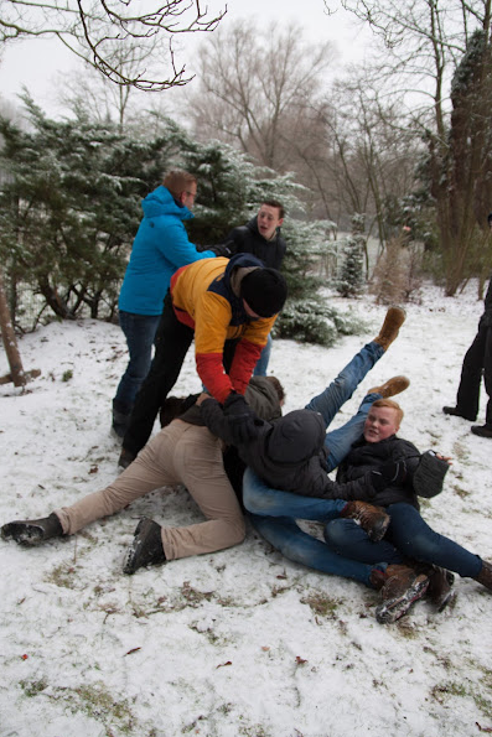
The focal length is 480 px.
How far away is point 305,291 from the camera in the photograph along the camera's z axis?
722 cm

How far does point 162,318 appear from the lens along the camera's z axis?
123 inches

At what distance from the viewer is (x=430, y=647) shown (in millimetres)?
2062

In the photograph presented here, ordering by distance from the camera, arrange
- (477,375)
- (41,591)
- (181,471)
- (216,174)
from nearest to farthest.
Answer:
(41,591) < (181,471) < (477,375) < (216,174)

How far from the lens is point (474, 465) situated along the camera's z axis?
12.2ft

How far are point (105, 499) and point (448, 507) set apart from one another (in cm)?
222

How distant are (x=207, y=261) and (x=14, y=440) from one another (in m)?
2.16

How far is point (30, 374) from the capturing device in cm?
538

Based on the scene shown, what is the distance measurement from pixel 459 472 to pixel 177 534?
226 cm

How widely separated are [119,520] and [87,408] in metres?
1.79

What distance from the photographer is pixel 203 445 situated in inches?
105

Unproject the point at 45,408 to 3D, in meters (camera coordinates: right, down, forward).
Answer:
(-1.83, 0.36, 4.30)

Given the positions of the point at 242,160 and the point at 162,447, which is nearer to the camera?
the point at 162,447

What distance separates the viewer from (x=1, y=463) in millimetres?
3353

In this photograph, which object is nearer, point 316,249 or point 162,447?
point 162,447

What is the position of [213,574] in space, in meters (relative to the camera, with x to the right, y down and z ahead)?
(-0.17, 1.09, 2.49)

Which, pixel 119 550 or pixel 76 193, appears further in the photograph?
pixel 76 193

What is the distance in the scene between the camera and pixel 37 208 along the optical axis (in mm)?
6497

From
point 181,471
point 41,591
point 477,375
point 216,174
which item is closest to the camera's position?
point 41,591

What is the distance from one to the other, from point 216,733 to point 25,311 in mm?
6577

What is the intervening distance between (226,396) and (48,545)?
1257 mm

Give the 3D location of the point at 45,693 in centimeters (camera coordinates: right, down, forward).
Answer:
(-75, 121, 174)

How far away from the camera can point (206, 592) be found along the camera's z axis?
236 cm
